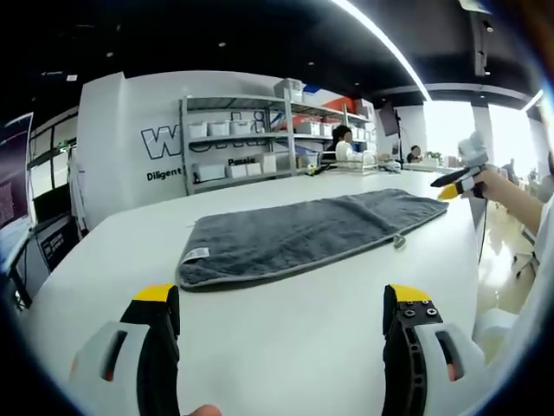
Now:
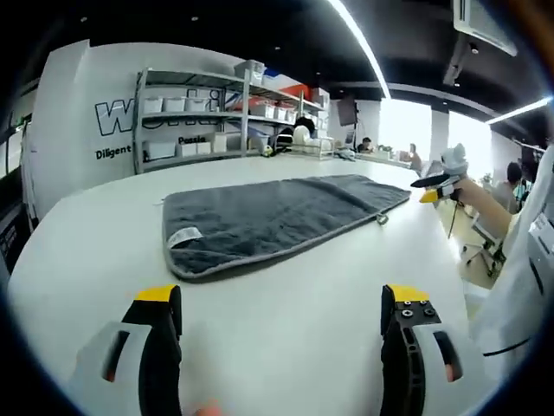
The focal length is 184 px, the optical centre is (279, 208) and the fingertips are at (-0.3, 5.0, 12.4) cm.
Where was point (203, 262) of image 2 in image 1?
[197, 276]
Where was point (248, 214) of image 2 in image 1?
[259, 237]
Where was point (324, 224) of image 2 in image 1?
[327, 248]
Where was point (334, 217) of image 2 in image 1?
[344, 239]
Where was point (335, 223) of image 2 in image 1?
[339, 247]
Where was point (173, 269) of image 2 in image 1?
[178, 280]
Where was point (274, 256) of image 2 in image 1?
[261, 277]
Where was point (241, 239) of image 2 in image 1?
[240, 261]
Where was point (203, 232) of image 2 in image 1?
[213, 252]
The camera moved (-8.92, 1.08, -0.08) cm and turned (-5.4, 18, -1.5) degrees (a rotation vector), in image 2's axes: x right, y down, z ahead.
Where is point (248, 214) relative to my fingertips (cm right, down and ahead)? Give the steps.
Same point in image 1: (259, 237)
Lens distortion: small
With the camera's turn undone = (259, 237) rotated by (5.4, -18, 1.5) degrees = (196, 220)
Shift in x = 196 - 248 = -52 px
Pixels from centre = 196 - 279 = -83 px
Depth = (focal length × move right - pixels from centre × move ahead) / shift = (184 × (-8.92) - (-83) × (-0.08)) / (-52) = (-1641.28 - 6.64) / (-52) = -1647.92 / (-52) = 31.7 cm
Right of the camera ≈ -5.5 cm
Down from the camera ≈ 1.1 cm
Offset = (right, down, depth) - fingertips = (-5.5, 1.1, 31.7) - (-0.3, 5.0, 12.4) = (-5.2, -3.9, 19.3) cm
If I closed now, would that point be between the fingertips? no
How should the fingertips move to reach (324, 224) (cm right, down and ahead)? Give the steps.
Same point in image 1: (327, 248)
Lens distortion: small
With the camera's turn undone = (327, 248) rotated by (5.4, -18, 1.5) degrees = (267, 230)
Shift in x = 267 - 324 = -57 px
Pixels from centre = 267 - 279 = -12 px
Depth = (focal length × move right - pixels from centre × move ahead) / shift = (184 × (-8.92) - (-12) × (-0.08)) / (-57) = (-1641.28 - 0.96) / (-57) = -1642.24 / (-57) = 28.8 cm
Right of the camera ≈ 7.2 cm
Down from the camera ≈ 2.6 cm
Offset = (right, down, depth) - fingertips = (7.2, 2.6, 28.8) - (-0.3, 5.0, 12.4) = (7.5, -2.4, 16.4) cm
If I closed now, would that point be between the fingertips? no
